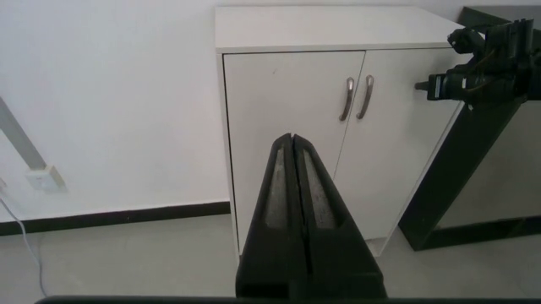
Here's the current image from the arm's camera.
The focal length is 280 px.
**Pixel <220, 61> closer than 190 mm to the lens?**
Nope.

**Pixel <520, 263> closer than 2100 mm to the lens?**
Yep.

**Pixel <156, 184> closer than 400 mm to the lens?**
Nope.

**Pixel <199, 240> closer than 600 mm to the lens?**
Nope.

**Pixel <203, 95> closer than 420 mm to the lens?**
Nope.

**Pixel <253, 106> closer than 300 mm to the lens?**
Nope.

